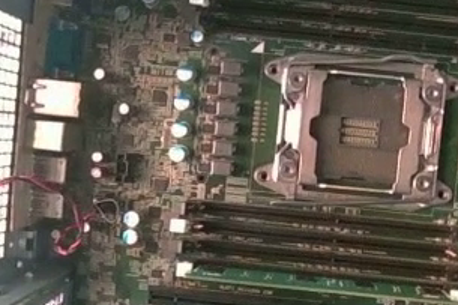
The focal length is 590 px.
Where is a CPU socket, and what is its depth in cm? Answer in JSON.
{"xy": [361, 120], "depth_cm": 30.7}
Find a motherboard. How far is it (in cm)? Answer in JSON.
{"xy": [331, 137], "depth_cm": 30.8}
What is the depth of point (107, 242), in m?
0.315
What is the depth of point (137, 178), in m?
0.314
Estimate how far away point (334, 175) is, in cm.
30.8
